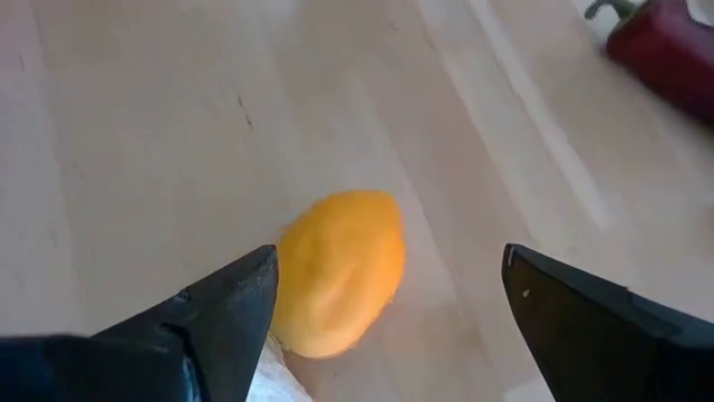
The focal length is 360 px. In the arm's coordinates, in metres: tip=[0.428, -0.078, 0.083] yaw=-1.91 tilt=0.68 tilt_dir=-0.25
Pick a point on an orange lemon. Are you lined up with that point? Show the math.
Orange lemon: at (338, 271)
Where the gripper would land if lowered straight down: (389, 275)
Gap right in the image ≈ -0.019 m
Gap up in the image ≈ 0.001 m
Image right, in the arm's axes = (cos(yaw), sin(yaw)) = (cos(-1.91), sin(-1.91)) = (-0.333, -0.943)
Image up, in the arm's axes = (-sin(yaw), cos(yaw)) = (0.943, -0.333)
Move = gap right · image right + gap up · image up = -0.019 · (-0.333, -0.943) + 0.001 · (0.943, -0.333) = (0.007, 0.018) m
New position = tip + move = (0.428, -0.078) + (0.007, 0.018) = (0.435, -0.060) m
Distance to move = √(0.007² + 0.018²) = 0.019 m
Lined up (within 0.02 m)? 0.019 < 0.02, so yes
